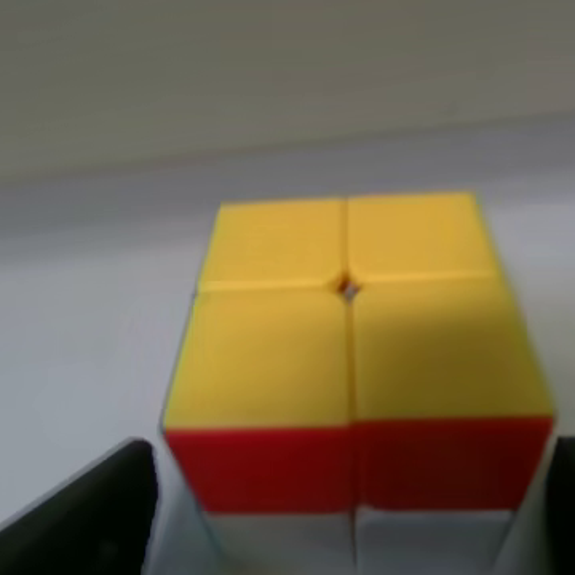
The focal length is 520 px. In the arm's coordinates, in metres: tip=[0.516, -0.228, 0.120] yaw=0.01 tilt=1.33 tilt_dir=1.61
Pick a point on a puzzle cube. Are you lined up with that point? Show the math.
Puzzle cube: pixel (361, 345)
Spot straight below the gripper: (321, 452)
Error right in the image ~ 0.009 m
Error up in the image ~ 0.007 m
Image right, in the arm's axes = (cos(yaw), sin(yaw)) = (cos(0.01), sin(0.01)) = (1.000, 0.010)
Image up, in the arm's axes = (-sin(yaw), cos(yaw)) = (-0.010, 1.000)
Move = error right * image right + error up * image up = 0.009 * (1.000, 0.010) + 0.007 * (-0.010, 1.000) = (0.009, 0.007) m
Target = tip + move = (0.516, -0.228) + (0.009, 0.007) = (0.525, -0.221) m
Length of the move = sqrt(0.009**2 + 0.007**2) = 0.011 m
Lined up (within 0.02 m)? 0.011 < 0.02, so yes
